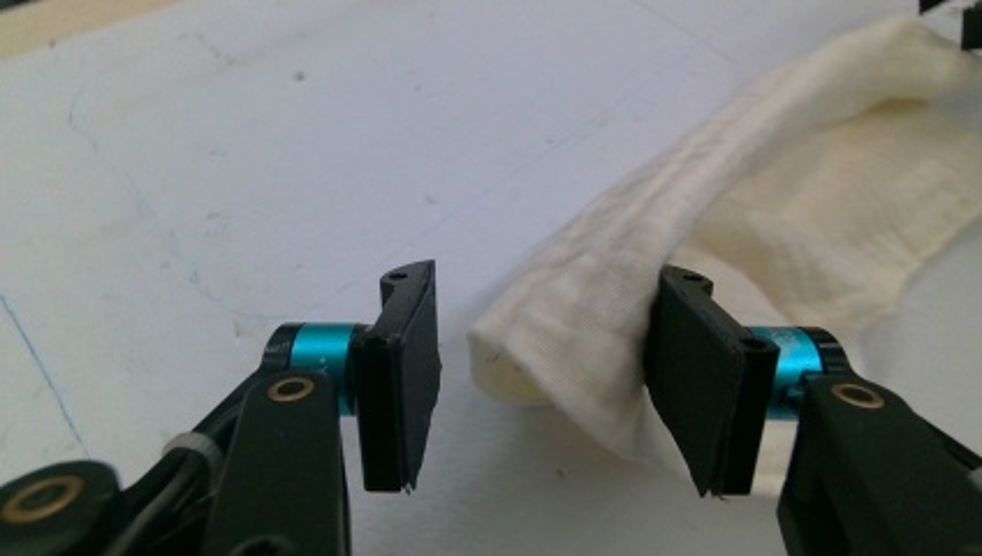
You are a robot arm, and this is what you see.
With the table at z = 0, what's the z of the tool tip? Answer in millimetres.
The drop is 67 millimetres.

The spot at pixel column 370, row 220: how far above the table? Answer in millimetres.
It's 0 millimetres up.

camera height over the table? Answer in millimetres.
It's 168 millimetres up.

